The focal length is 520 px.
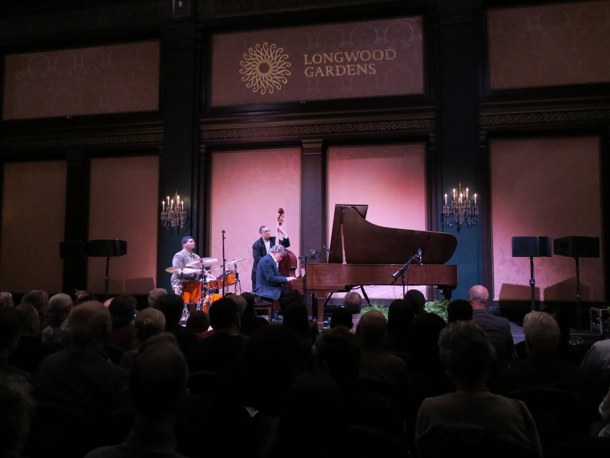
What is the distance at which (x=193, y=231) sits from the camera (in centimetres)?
921

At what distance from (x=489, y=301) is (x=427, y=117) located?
322 cm

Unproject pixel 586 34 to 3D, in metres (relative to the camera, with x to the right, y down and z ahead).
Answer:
(4.57, -3.15, 8.39)

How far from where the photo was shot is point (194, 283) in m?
7.93

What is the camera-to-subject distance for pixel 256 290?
704 centimetres

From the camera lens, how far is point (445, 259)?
7001mm

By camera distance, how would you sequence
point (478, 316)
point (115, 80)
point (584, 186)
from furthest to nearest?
1. point (115, 80)
2. point (584, 186)
3. point (478, 316)

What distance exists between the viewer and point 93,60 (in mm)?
10067

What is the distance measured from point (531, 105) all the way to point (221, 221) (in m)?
5.64

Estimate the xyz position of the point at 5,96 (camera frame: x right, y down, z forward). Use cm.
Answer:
(-604, -266, 1035)

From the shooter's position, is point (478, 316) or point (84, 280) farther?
point (84, 280)

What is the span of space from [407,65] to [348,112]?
1.28 meters

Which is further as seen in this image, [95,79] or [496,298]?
[95,79]

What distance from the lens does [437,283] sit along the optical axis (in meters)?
6.73

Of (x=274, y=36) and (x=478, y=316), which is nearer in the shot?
(x=478, y=316)

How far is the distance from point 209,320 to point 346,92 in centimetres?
659

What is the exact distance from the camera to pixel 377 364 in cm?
259

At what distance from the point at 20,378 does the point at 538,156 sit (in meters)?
8.72

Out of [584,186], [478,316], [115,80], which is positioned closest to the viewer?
[478,316]

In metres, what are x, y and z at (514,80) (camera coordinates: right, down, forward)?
(3.47, -2.47, 8.59)

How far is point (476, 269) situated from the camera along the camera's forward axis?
8.24m

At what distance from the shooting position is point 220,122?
9404mm

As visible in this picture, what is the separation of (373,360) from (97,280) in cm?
838
